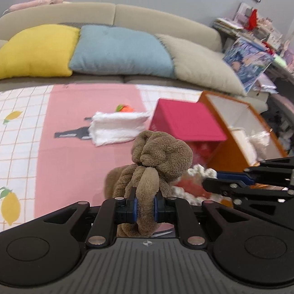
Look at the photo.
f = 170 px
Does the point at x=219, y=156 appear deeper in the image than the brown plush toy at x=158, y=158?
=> yes
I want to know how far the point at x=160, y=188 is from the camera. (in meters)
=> 0.151 meters
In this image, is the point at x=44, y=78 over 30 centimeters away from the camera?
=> yes
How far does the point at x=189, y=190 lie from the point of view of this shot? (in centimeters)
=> 19.5 centimeters
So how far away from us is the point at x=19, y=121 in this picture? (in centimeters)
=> 35.0 centimeters
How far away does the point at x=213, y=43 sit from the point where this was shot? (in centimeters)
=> 120.8 centimeters
